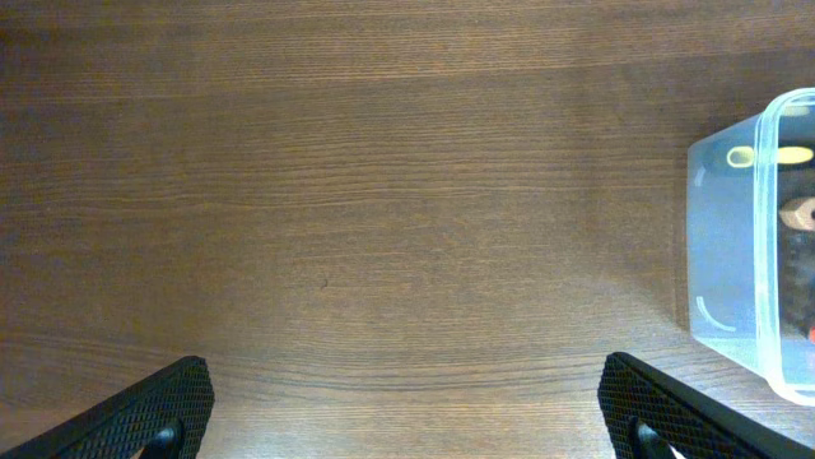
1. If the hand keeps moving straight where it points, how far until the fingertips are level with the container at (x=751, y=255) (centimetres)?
That'd be 15.3 centimetres.
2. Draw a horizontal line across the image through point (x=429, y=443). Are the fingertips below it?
No.
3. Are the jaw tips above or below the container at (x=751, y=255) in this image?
The jaw tips appear below the container at (x=751, y=255) in the image.
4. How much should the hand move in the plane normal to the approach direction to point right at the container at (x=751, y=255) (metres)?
Move the gripper 0.215 metres to the right and 0.055 metres down.
